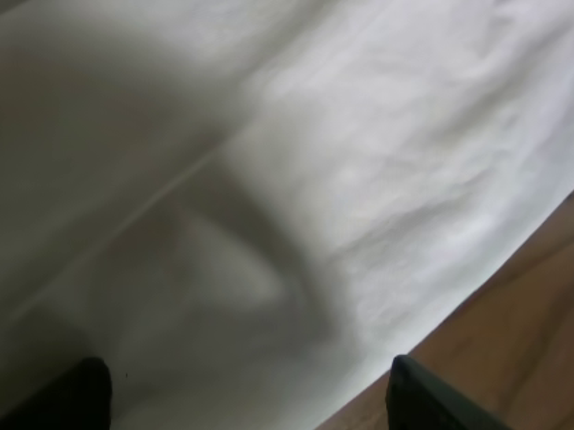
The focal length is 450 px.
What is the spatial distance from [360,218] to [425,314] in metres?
0.04

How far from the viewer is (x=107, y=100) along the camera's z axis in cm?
9.0

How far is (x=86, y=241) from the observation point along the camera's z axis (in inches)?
3.54

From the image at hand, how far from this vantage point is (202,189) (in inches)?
4.00

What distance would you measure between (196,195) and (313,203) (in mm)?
31

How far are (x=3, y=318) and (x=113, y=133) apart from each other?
0.04 metres

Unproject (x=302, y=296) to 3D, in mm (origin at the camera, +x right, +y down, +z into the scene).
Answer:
(4, 21, 116)

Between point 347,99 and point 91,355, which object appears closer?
point 91,355

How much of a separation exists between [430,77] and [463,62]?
1.4 centimetres

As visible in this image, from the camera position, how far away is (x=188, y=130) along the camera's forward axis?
0.325ft

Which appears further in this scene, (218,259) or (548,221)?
(548,221)

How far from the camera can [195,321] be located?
103 mm

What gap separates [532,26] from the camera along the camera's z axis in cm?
15.0

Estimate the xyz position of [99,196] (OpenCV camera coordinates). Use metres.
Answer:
(-0.040, -0.004, 0.091)

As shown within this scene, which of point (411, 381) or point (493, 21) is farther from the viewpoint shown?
point (493, 21)

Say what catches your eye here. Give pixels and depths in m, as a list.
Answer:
- white T-shirt (276, 138): 0.109 m

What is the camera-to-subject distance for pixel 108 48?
3.52 inches

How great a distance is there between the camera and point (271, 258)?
11.1 cm
